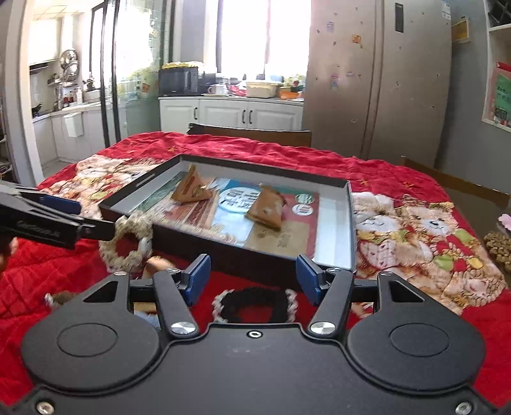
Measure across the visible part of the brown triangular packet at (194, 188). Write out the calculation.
Real span ≈ 5.1 cm
Edge pixels: (181, 180), (209, 198)
Span in pixels = √((209 − 181)² + (198 − 180)²) = 33 px
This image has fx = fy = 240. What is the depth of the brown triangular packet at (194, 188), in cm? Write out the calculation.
Distance = focal length × real span ÷ span in pixels = 240 × 5.1 ÷ 33 = 37.1 cm
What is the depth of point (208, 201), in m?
0.359
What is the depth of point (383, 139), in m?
1.244
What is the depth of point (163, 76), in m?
1.907
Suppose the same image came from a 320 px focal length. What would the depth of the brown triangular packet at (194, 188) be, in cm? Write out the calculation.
Distance = focal length × real span ÷ span in pixels = 320 × 5.1 ÷ 33 = 49.5 cm
